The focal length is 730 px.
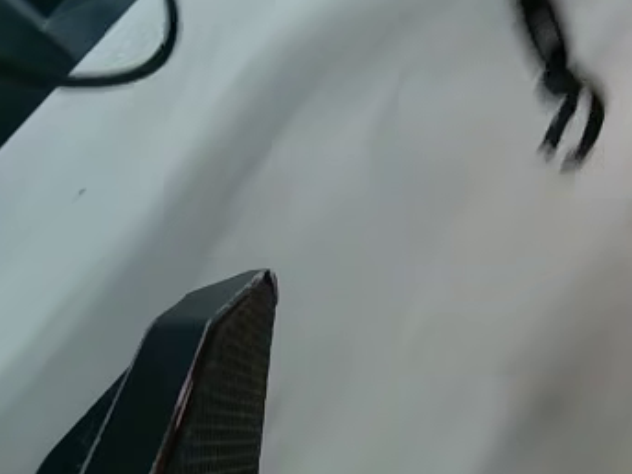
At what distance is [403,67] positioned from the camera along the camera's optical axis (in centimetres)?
27.9

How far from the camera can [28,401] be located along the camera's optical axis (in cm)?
31.7

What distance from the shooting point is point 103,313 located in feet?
1.05

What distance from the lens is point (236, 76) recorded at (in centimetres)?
37.8

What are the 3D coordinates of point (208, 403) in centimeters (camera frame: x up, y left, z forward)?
(-1.6, 1.0, 7.2)

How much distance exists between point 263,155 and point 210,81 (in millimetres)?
103

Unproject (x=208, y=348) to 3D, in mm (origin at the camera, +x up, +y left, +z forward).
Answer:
(-11, 11, 74)

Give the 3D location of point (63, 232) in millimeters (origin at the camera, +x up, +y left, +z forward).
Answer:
(2, 136, 407)

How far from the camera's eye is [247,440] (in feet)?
0.29

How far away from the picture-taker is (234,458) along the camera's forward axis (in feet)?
0.26

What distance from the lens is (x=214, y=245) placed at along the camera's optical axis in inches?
11.53

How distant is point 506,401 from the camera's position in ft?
0.50

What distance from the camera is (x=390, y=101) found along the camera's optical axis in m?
0.27

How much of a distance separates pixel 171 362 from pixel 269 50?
317mm
